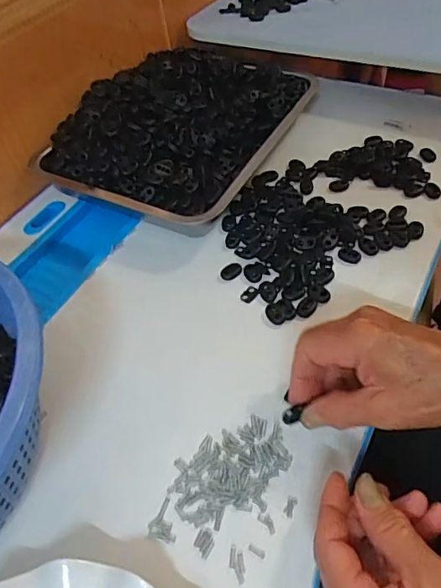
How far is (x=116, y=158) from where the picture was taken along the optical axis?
505 millimetres

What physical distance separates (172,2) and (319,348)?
63.6 centimetres

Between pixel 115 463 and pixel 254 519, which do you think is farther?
pixel 115 463

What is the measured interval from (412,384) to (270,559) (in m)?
0.142

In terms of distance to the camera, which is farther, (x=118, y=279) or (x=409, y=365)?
(x=118, y=279)

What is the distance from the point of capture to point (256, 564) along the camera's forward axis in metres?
0.318

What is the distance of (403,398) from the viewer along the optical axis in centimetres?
28.6

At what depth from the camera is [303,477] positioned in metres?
0.346

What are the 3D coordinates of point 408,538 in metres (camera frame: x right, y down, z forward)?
(0.101, 0.130, 0.271)

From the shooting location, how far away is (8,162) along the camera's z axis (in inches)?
21.39

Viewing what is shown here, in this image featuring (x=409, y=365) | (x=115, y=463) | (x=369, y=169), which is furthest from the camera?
(x=369, y=169)

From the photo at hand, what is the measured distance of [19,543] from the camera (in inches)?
13.53

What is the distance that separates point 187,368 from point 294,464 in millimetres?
123

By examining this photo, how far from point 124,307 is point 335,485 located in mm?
241

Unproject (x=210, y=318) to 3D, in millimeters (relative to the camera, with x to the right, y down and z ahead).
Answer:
(-9, 22, 445)

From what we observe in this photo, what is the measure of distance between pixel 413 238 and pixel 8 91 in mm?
451

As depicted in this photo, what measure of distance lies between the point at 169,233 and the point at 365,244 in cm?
19.8

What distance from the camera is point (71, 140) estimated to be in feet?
1.751

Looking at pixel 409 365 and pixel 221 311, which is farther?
pixel 221 311

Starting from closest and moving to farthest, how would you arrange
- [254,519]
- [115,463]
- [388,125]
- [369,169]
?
[254,519]
[115,463]
[369,169]
[388,125]

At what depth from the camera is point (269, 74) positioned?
23.67 inches

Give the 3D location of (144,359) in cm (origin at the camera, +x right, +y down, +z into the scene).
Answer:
(-6.6, 5.7, 43.5)

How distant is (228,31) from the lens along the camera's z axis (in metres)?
0.646
